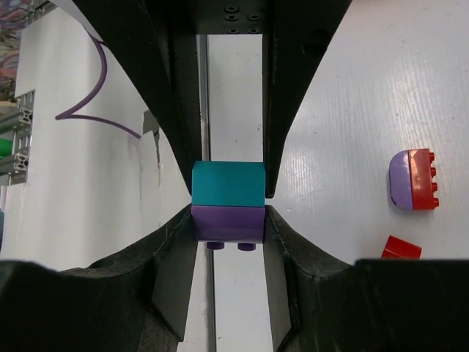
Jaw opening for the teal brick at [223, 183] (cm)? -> 1.8
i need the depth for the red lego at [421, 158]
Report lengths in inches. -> 11.6
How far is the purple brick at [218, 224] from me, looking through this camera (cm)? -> 12.4
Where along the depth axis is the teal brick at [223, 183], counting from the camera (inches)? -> 4.8
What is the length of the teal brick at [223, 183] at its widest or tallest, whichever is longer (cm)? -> 3.1
